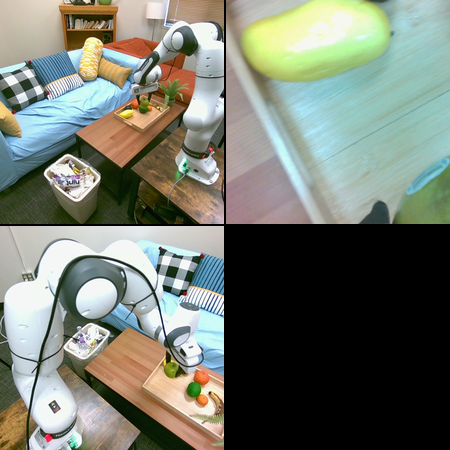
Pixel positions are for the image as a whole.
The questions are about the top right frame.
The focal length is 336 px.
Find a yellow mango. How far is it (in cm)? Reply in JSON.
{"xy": [315, 36], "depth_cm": 24.5}
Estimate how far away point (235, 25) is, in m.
0.292
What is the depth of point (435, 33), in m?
0.302
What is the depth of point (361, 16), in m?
0.247
